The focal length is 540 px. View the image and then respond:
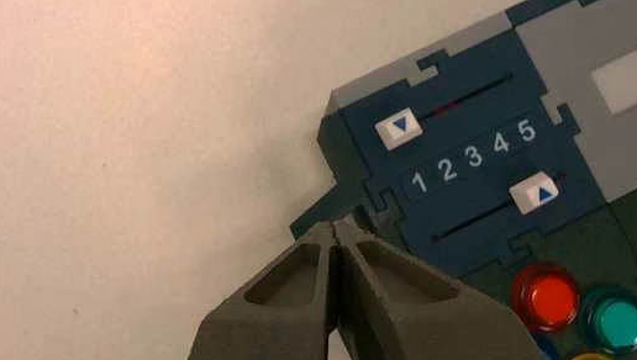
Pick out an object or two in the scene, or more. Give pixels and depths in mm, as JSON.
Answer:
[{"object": "top slider", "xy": [398, 128], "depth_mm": 250}]

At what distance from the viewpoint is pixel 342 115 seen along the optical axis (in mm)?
264

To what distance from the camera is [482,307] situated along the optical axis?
0.088 metres

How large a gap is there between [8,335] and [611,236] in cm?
35.4

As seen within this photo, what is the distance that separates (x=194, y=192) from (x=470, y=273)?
17.8 centimetres

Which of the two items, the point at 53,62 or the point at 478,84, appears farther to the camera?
the point at 53,62

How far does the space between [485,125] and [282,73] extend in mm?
144

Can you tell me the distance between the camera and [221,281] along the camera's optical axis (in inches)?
13.48

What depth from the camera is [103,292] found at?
33.9cm

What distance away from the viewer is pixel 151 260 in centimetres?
34.2

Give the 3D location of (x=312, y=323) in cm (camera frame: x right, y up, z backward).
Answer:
(-0.1, -2.2, -8.5)

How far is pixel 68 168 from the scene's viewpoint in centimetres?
34.3

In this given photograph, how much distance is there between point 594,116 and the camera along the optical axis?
270mm

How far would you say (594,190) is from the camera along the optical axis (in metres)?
0.267

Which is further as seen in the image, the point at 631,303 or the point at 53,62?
the point at 53,62

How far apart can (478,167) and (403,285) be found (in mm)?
180

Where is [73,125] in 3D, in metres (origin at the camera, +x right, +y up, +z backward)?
(-0.162, 0.036, -0.345)

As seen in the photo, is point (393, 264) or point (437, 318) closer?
point (437, 318)
